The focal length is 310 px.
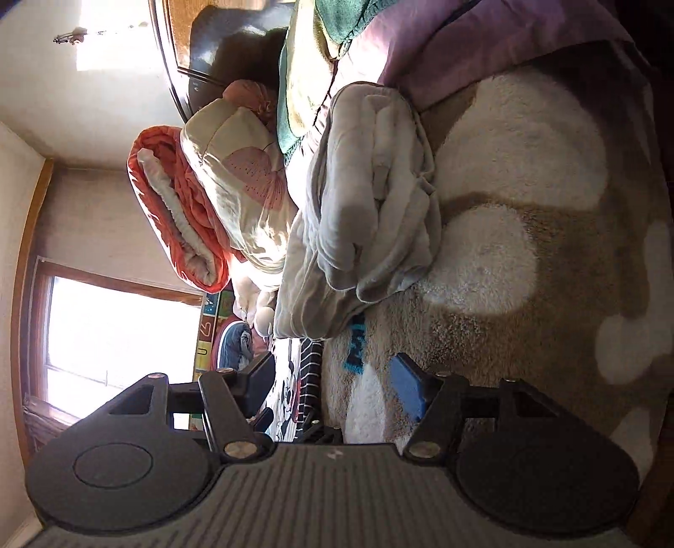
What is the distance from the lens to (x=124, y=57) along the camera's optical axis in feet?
2.207

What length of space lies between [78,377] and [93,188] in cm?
134.5

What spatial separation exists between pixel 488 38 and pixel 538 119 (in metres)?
0.047

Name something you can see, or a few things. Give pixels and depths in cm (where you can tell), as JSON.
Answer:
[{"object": "bright window", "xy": [122, 337]}, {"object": "fluffy blanket", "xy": [548, 261], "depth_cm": 8.9}, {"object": "pale grey garment", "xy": [371, 202], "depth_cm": 14.5}]

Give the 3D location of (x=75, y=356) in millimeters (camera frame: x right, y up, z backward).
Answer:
(-1815, -512, -1608)

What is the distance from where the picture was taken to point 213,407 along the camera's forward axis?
71 mm

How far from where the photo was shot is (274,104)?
0.646m

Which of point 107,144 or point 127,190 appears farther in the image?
point 127,190

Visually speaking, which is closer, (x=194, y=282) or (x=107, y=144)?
(x=194, y=282)

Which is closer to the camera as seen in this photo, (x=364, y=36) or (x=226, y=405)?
(x=226, y=405)

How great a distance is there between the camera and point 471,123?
0.415ft

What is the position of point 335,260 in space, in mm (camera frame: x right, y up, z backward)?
(1, 12, -156)

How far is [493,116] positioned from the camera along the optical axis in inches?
4.40

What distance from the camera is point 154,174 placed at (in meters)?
0.762

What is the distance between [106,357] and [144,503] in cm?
227.0

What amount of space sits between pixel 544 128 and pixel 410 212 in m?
0.074

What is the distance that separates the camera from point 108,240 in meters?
1.697

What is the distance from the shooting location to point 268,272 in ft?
2.886
